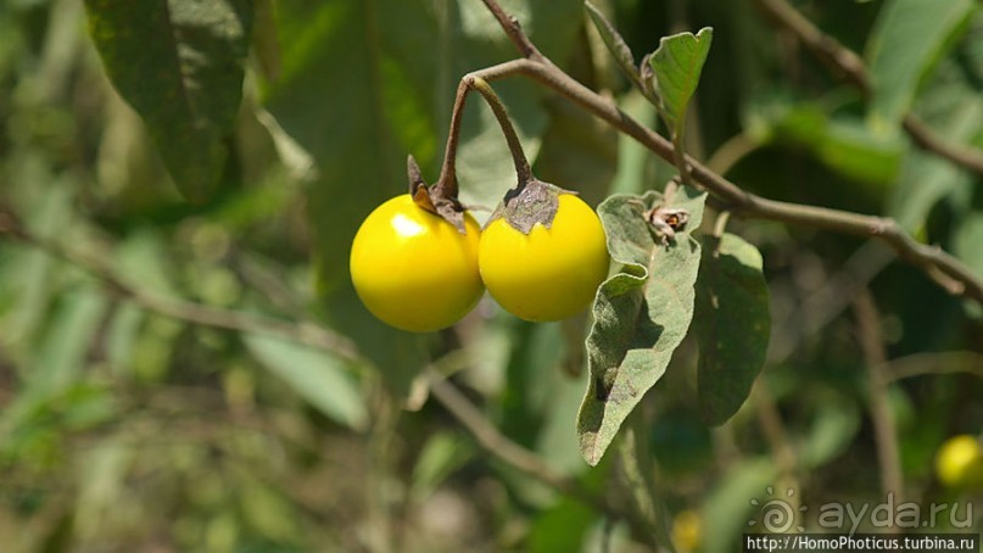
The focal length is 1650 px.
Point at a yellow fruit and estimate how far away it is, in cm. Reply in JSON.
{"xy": [415, 267], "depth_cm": 32.7}
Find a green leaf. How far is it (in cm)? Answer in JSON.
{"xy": [636, 313], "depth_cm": 31.8}
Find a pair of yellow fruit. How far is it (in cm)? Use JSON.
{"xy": [474, 262], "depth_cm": 33.4}
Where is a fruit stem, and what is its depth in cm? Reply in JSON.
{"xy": [451, 147], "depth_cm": 32.7}
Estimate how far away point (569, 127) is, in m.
0.420
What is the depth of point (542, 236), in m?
0.316
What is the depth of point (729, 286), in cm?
34.5
